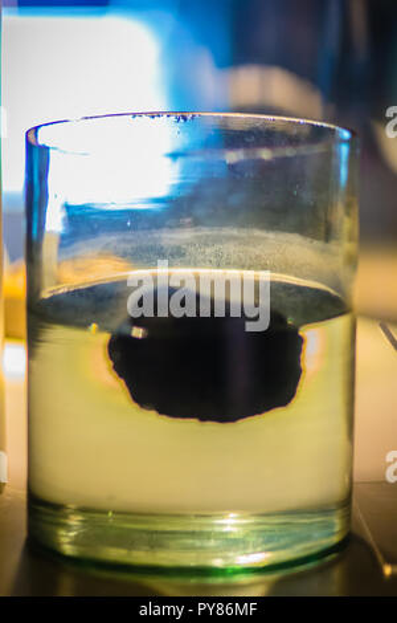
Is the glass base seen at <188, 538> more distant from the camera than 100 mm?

Yes.

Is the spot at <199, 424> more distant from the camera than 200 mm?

Yes.

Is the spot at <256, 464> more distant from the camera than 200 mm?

Yes.

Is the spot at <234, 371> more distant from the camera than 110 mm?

Yes.

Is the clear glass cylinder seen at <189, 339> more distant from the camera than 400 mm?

No.

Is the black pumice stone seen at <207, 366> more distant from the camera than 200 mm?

Yes.

